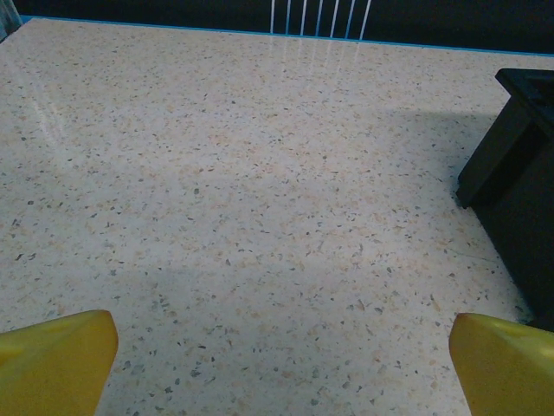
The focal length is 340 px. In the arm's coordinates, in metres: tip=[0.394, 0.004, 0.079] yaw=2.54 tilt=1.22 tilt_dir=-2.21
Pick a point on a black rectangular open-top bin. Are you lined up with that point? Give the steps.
Black rectangular open-top bin: pixel (506, 179)
Where the gripper would land, going straight down: (267, 395)
Gap right in the picture ≈ 0.132 m
Gap up in the picture ≈ 0.104 m
Picture right, in the arm's axes = (cos(yaw), sin(yaw)) = (cos(2.54), sin(2.54)) = (-0.824, 0.566)
Picture up, in the arm's axes = (-sin(yaw), cos(yaw)) = (-0.566, -0.824)
Move = gap right × picture right + gap up × picture up = 0.132 × (-0.824, 0.566) + 0.104 × (-0.566, -0.824) = (-0.168, -0.011) m
Goal = tip + move = (0.394, 0.004) + (-0.168, -0.011) = (0.226, -0.007) m
Distance to move = √((-0.168)² + (-0.011)²) = 0.168 m
Lined up (within 0.02 m)? 0.168 ≥ 0.02, so no
